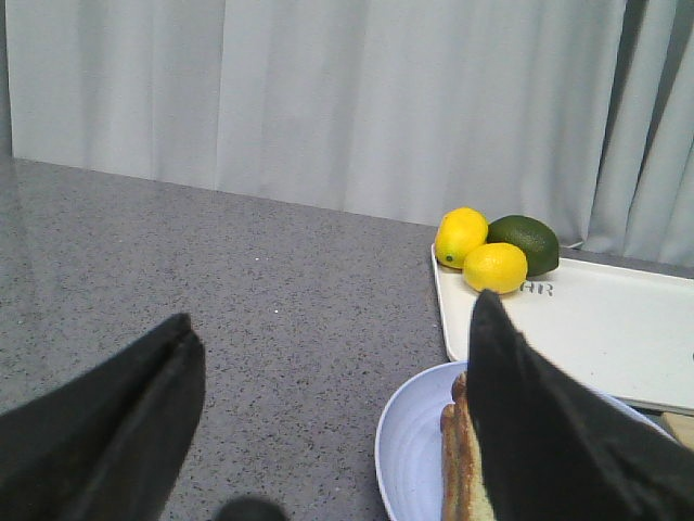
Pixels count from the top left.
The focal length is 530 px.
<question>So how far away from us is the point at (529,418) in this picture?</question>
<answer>Close to 0.087 m.</answer>
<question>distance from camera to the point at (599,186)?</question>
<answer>The depth is 0.732 m.</answer>
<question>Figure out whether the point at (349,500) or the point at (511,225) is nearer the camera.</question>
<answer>The point at (349,500) is nearer the lens.</answer>
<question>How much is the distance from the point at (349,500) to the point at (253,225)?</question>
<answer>Roughly 0.407 m in a straight line.</answer>
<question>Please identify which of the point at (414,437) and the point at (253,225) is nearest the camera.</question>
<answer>The point at (414,437) is closer.</answer>
